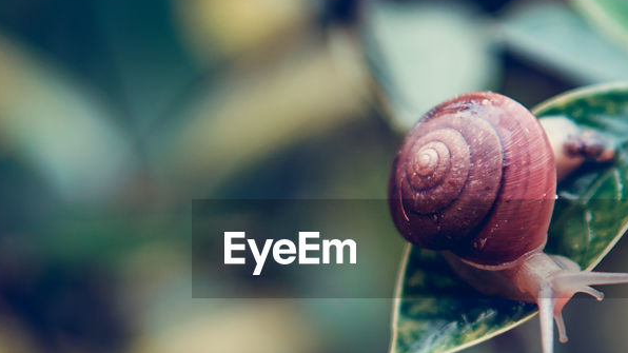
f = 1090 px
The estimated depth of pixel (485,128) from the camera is 10.7 cm.
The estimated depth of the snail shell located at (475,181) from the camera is 10.5 cm.
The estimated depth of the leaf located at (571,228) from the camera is 10.6 cm.
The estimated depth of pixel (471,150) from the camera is 10.7 cm.
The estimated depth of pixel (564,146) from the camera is 10.8 cm.
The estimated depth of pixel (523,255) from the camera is 11.2 cm.
